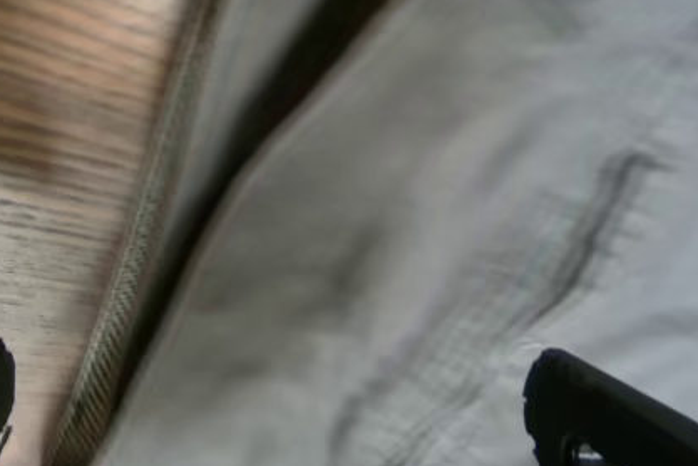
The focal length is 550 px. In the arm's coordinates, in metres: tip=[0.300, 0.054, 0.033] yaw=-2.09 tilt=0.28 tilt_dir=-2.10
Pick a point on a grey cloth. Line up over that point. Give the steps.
Grey cloth: pixel (472, 208)
Going straight down, the gripper lands at: (218, 232)
Error right in the picture: about 0.073 m
Error up in the picture: about -0.004 m
Picture right, in the arm's axes = (cos(yaw), sin(yaw)) = (cos(-2.09), sin(-2.09)) = (-0.496, -0.868)
Picture up, in the arm's axes = (-sin(yaw), cos(yaw)) = (0.868, -0.496)
Move = error right * picture right + error up * picture up = 0.073 * (-0.496, -0.868) + (-0.004) * (0.868, -0.496) = (-0.040, -0.061) m
Target = tip + move = (0.300, 0.054) + (-0.040, -0.061) = (0.260, -0.007) m
Length of the move = sqrt((-0.040)^2 + (-0.061)^2) = 0.073 m
Already lined up (within 0.02 m)? 0.073 >= 0.02, so no
